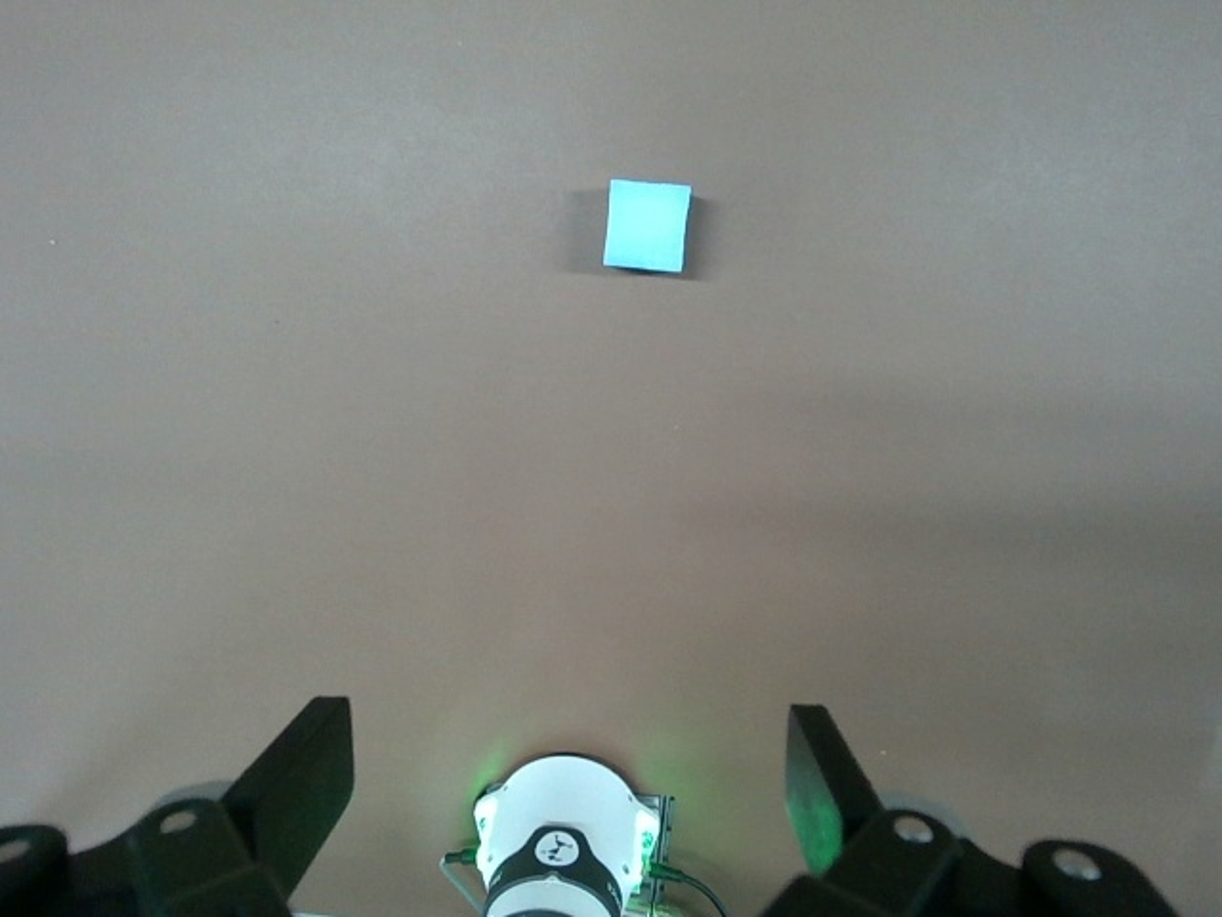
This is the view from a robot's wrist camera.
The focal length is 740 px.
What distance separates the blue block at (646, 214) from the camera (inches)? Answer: ~21.3 inches
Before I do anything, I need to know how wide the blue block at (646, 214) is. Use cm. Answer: ~5.6 centimeters
